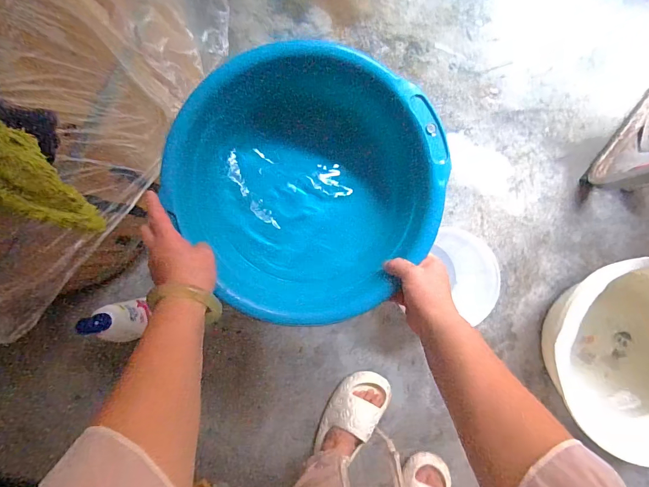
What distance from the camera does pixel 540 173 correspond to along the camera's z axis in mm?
896

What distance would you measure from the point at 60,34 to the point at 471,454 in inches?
24.28

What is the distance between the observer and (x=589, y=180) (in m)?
0.886

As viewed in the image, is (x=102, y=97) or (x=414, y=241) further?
(x=102, y=97)

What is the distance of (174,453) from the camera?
10.60 inches

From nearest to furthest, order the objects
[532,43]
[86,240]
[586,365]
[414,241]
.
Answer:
[414,241], [86,240], [586,365], [532,43]

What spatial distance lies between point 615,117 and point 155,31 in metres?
1.082

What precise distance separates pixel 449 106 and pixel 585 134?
0.358 m

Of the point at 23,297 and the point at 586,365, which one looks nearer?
the point at 23,297

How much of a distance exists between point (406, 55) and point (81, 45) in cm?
78.1

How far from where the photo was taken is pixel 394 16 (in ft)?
3.144

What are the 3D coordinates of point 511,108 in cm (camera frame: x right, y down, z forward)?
(49.3, -35.6, 92.2)

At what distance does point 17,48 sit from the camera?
14.60 inches

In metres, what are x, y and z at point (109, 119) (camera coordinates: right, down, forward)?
(-0.330, -0.190, 0.536)

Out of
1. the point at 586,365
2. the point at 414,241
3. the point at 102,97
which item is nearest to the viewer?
the point at 414,241

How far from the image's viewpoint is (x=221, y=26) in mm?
753

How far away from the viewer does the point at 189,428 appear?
289 millimetres

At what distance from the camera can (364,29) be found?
951 mm

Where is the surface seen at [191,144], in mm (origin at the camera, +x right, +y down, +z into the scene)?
(-160, -118, 418)

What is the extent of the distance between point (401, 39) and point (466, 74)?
7.92 inches

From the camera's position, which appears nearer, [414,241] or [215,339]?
[414,241]

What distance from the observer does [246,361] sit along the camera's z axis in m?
0.866

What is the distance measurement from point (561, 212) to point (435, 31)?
23.12 inches
